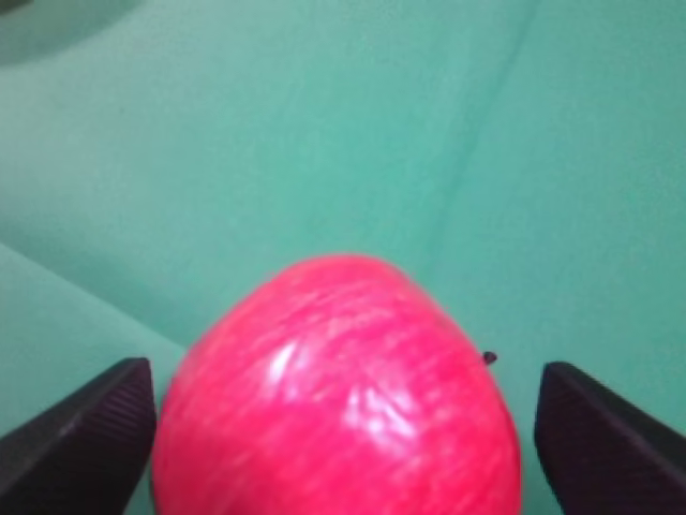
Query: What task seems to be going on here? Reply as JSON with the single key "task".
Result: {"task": "picking up or placing a round object"}
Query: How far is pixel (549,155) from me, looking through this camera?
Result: about 0.163 m
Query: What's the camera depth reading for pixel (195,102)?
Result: about 0.172 m
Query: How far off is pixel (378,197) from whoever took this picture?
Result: about 0.164 m
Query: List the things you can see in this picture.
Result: Shiny round object, cloth-like surface, two dark gripper fingers, small dark speck
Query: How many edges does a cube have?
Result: A cube has 12 edges.
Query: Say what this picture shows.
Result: A close-up of a glossy, bright pinkish-red round object between two dark gripper fingers, over a green surface.
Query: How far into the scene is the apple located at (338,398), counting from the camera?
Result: about 0.086 m
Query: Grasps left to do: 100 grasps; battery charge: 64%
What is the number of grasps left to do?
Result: 100 grasps
